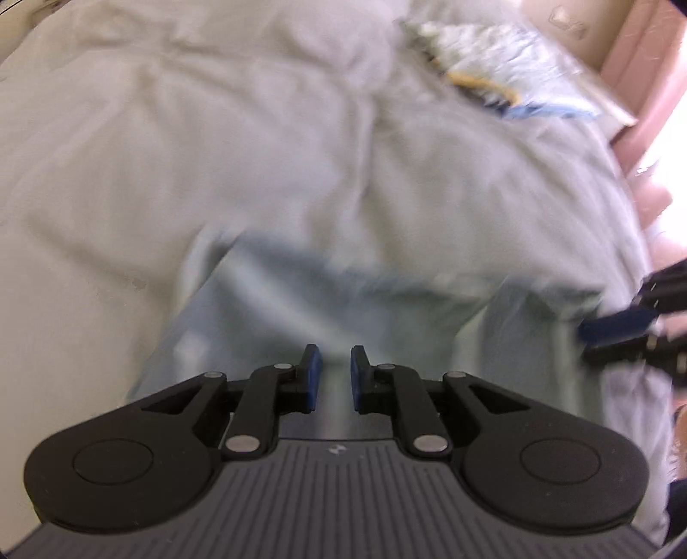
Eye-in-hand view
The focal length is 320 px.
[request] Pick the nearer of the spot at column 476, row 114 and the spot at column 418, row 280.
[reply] The spot at column 418, row 280.
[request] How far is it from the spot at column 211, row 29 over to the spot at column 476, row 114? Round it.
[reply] About 35 cm.
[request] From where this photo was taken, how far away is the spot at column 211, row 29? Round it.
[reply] About 29 cm.
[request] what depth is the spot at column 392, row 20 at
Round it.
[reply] About 36 cm.
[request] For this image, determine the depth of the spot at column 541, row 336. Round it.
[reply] About 17 cm.
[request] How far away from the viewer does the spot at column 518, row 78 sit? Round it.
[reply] About 32 cm.
